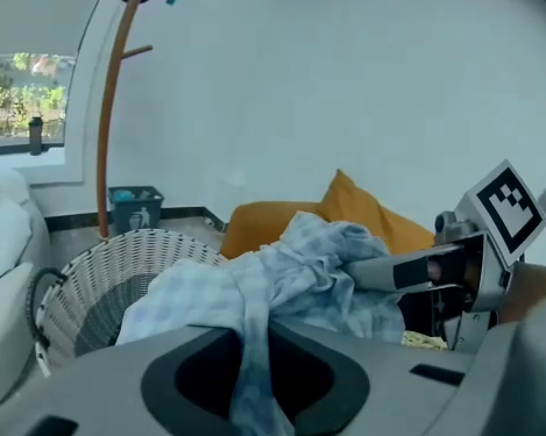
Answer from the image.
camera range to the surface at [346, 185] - 641 mm
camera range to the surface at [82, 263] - 196 mm
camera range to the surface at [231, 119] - 1006 mm
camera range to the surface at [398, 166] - 719 mm
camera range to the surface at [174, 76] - 664 mm
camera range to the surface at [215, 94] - 868 mm
